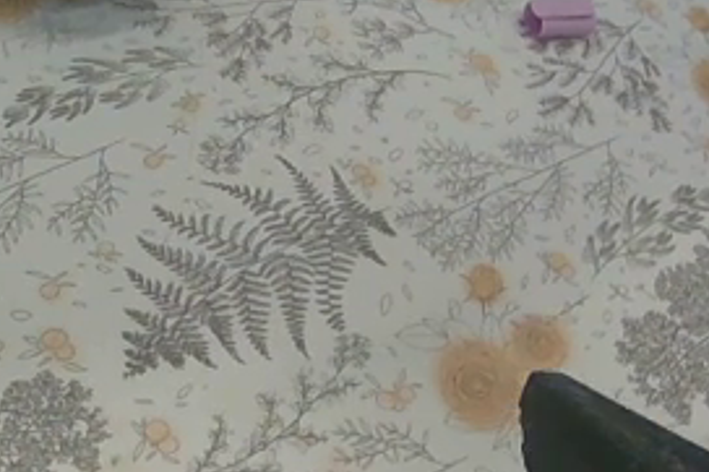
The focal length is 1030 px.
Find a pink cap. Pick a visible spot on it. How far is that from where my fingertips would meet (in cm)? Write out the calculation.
Where the fingertips would meet: at (220, 396), depth ≈ 14.9 cm
Pink cap: at (553, 16), depth ≈ 58.8 cm
Ahead = object depth - fingertip depth = 58.8 - 14.9 = 43.9 cm
Right of the fingertips ≈ 18.8 cm
Down from the fingertips ≈ -16.5 cm
Distance = √(ahead² + right² + down²) = √(43.9² + 18.8² + (-16.5)²) = 50.5 cm
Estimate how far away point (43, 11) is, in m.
0.53
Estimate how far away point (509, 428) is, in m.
0.46
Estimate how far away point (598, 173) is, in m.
0.56
